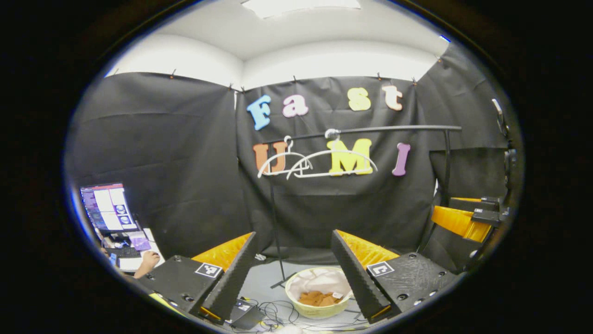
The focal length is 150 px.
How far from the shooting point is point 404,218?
954mm

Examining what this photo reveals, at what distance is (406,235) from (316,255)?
2.893 feet

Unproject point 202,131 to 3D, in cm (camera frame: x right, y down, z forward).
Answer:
(-73.3, -32.4, 92.0)

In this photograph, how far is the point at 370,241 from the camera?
108.0cm

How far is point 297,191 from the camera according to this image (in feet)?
3.848

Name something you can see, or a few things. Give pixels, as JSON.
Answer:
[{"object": "ceiling panel", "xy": [300, 5]}]

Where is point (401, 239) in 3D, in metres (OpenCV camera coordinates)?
(0.910, 0.698, 0.959)

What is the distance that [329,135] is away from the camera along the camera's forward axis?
0.535 m

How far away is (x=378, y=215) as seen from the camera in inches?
40.87

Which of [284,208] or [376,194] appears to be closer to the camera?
[376,194]

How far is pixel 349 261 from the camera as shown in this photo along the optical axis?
0.091m

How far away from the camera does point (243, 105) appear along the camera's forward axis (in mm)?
1207

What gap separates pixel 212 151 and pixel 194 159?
17.8cm

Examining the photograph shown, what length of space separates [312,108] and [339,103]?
220 millimetres

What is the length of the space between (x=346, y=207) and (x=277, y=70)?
1.929 m

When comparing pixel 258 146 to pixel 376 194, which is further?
pixel 258 146

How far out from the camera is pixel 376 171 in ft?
3.253
